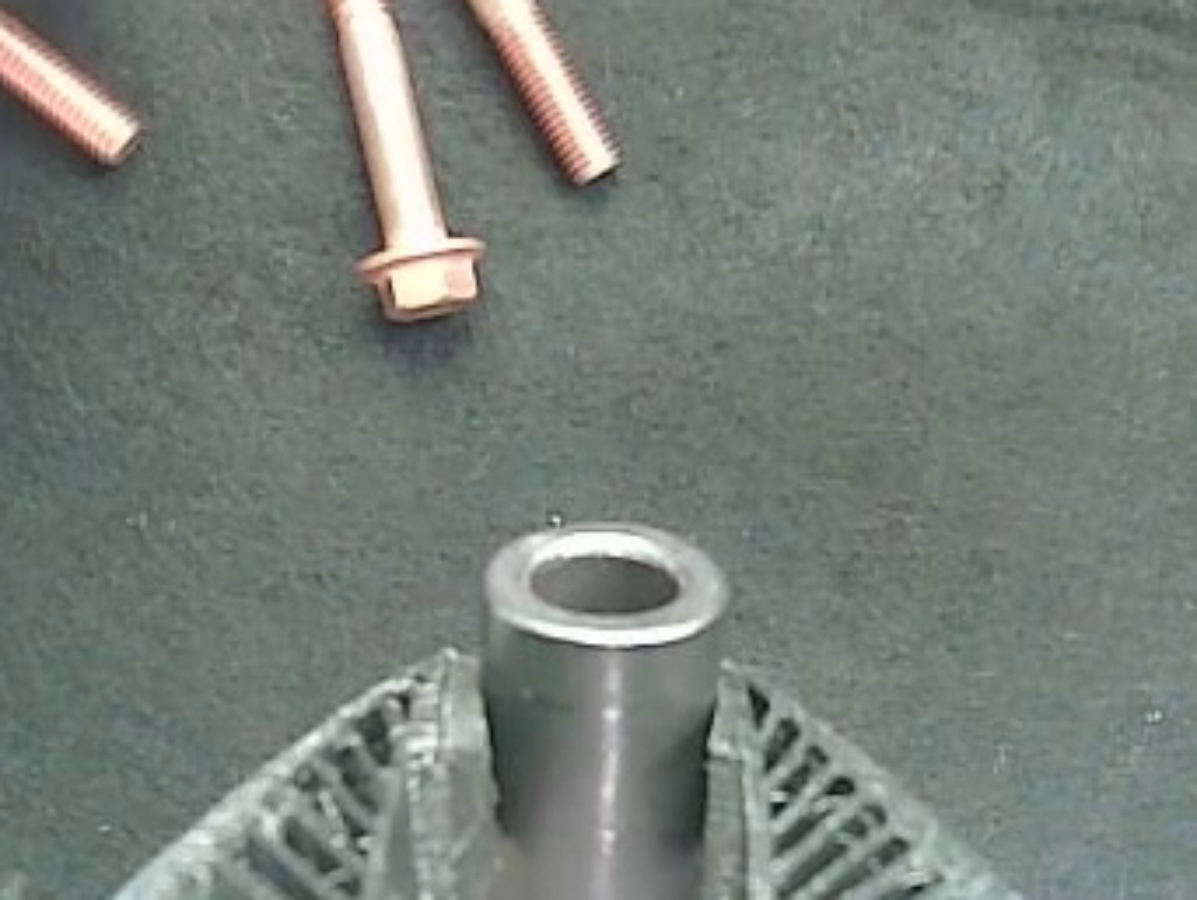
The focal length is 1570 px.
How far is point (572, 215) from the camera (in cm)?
26.2
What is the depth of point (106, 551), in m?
0.261
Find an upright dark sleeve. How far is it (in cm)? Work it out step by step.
Pixel: (603, 810)
Edges: (491, 772), (705, 772)
Size in pixels = 705 - 491 = 214 px
Real size ≈ 1.8 cm
Distance from the camera = focal length · real size / size in pixels = 1570 · 1.8 / 214 = 13.2 cm
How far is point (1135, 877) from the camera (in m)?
0.276
